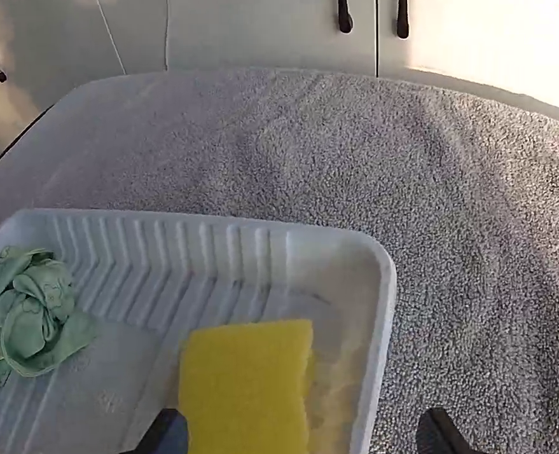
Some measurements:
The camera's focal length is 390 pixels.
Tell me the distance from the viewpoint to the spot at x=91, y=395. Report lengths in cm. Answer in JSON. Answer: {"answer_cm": 17.2}
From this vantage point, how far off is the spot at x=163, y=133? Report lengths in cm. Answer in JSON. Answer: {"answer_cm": 33.1}
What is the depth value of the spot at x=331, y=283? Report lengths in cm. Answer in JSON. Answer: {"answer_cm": 18.5}
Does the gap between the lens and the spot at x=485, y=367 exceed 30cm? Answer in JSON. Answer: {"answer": false}
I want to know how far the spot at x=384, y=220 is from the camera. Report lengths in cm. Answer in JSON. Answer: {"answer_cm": 22.2}
